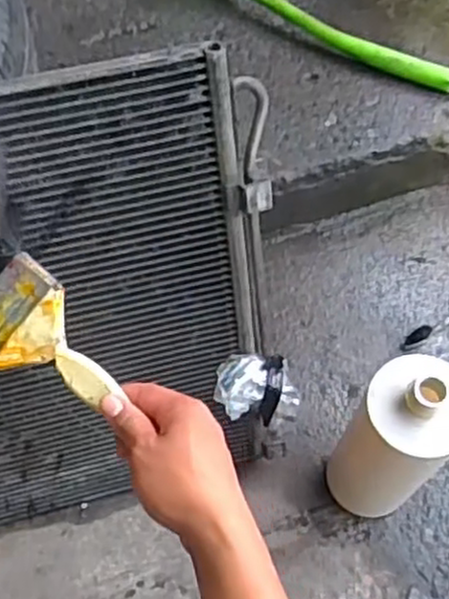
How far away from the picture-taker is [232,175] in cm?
51.8

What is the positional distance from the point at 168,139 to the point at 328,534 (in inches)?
15.16

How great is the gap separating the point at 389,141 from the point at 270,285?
19.0 centimetres

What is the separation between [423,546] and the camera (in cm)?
66.1

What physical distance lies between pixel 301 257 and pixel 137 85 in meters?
0.385

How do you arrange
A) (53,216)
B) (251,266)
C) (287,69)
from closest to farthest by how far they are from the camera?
1. (53,216)
2. (251,266)
3. (287,69)

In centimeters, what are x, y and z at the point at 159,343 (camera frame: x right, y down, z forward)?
(-5.1, 3.8, 59.2)

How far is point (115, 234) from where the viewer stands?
1.743 ft

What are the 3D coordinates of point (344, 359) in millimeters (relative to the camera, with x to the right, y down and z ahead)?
(124, 65, 762)

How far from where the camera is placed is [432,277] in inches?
32.02

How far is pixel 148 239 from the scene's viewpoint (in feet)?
1.770

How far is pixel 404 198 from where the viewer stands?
34.35 inches

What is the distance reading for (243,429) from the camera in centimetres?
67.2

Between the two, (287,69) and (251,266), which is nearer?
(251,266)

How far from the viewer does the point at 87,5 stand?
0.886 metres

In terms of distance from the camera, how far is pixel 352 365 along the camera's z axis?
2.486 ft

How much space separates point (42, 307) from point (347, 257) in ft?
1.427

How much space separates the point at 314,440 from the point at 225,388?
0.161 m

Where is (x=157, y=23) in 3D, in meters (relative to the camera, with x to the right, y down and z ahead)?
(-0.072, -0.294, 0.867)

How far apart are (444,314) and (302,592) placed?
0.333 meters

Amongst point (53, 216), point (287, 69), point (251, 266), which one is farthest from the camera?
point (287, 69)

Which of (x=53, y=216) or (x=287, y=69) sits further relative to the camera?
(x=287, y=69)
